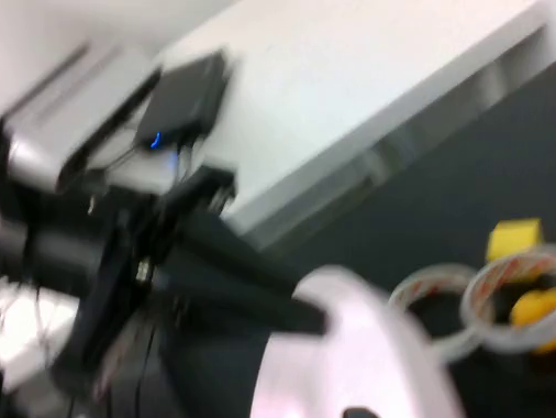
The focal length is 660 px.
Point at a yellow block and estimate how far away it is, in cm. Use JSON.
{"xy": [513, 235], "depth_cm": 56.8}
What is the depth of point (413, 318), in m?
0.593
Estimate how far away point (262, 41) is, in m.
1.098
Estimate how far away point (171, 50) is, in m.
1.237
